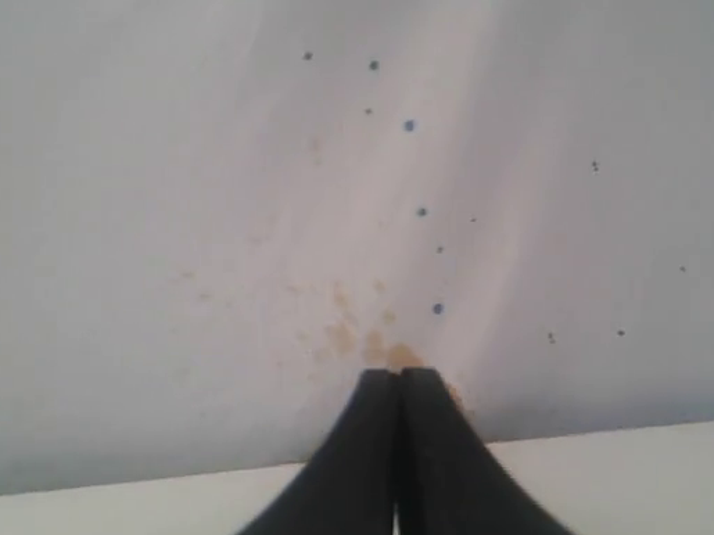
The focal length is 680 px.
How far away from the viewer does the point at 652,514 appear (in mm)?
611

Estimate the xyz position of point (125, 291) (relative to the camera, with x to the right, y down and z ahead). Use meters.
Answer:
(-0.203, 0.021, 0.614)

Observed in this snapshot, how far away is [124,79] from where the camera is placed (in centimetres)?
54.8

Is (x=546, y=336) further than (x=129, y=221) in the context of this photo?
Yes

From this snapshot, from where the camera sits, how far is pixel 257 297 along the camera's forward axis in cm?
63.1

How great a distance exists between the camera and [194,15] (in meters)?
0.534

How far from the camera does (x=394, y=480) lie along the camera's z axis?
9.5cm

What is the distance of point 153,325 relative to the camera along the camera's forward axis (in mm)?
628

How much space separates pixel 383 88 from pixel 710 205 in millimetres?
344

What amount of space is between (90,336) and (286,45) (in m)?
0.309

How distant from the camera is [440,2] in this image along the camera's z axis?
1.801ft

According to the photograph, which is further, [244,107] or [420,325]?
[420,325]

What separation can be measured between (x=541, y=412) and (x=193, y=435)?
13.78 inches

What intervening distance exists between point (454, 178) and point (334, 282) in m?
0.146

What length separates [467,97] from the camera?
0.584 metres

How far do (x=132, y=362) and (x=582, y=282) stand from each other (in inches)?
17.03

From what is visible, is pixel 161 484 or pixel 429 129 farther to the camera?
pixel 161 484

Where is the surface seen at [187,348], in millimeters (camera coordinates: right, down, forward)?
(-155, 74, 641)

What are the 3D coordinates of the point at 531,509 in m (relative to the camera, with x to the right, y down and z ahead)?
(0.019, 0.026, 0.076)

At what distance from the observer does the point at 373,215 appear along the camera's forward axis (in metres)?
0.616

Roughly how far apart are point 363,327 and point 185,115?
0.829 feet
